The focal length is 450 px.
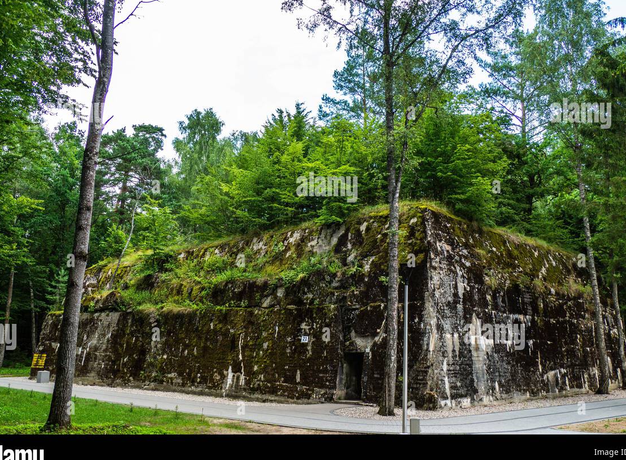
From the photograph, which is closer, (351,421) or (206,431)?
(206,431)

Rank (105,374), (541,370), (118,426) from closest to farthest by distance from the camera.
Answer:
(118,426), (541,370), (105,374)

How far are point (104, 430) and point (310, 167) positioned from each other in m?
14.6

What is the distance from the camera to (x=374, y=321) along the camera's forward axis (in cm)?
1478

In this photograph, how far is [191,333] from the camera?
19.1 meters

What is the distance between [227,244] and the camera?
22.3 meters

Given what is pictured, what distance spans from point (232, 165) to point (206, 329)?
9.02 meters

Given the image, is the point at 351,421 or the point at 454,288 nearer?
the point at 351,421

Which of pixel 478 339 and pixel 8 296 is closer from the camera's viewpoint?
pixel 478 339

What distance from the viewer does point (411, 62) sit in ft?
46.4

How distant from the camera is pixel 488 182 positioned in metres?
16.9

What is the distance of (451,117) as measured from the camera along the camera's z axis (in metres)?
16.0

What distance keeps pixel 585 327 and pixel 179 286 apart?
18626mm

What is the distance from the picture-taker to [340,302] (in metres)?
15.8

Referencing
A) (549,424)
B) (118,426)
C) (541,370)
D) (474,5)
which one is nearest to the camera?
(118,426)

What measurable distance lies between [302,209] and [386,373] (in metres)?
10.9

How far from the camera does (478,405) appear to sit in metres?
13.7

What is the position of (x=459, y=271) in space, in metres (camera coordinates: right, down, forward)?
(4.87, 1.39, 15.04)

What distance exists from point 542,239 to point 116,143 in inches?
1233

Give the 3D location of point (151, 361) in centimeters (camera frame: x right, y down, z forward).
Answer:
(-693, 563, 1997)

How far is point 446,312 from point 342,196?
253 inches

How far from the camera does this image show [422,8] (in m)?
13.6
